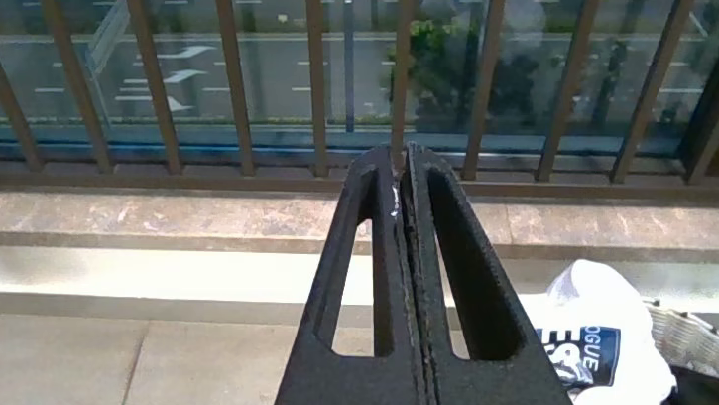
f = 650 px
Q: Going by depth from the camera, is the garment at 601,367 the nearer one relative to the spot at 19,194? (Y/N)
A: Y
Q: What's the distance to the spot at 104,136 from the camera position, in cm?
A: The depth is 108.7 centimetres.
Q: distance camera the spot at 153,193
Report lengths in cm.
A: Close to 114.4 centimetres.
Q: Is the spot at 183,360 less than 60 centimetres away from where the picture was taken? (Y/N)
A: N
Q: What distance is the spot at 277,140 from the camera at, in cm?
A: Depth: 112.0 centimetres.
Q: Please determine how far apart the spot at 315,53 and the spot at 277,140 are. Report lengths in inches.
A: Approximately 8.7 inches.
